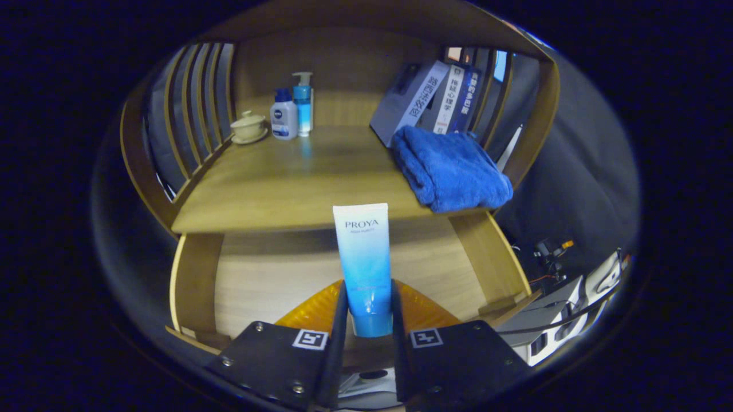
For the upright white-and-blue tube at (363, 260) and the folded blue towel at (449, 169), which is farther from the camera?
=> The folded blue towel is further away.
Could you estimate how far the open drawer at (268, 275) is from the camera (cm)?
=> 26.2 cm.
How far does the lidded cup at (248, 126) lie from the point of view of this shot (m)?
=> About 0.287 m from the camera.
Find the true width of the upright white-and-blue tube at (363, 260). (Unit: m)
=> Around 0.033 m, I'd say.
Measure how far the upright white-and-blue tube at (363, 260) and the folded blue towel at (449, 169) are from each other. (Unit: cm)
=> My estimate is 18.3 cm.
